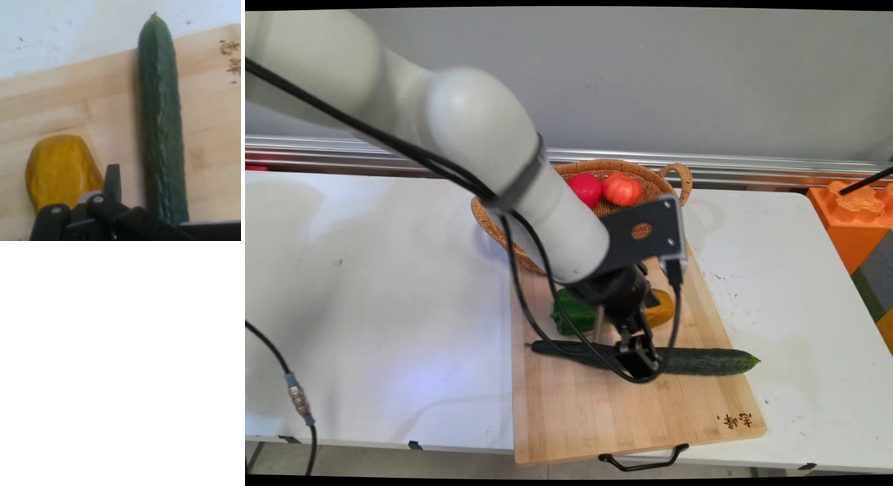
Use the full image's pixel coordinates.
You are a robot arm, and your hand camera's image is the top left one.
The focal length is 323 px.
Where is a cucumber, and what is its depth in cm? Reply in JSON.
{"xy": [159, 111], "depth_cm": 28.7}
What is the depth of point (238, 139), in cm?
31.1
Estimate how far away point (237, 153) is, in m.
0.31
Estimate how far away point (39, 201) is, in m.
0.26
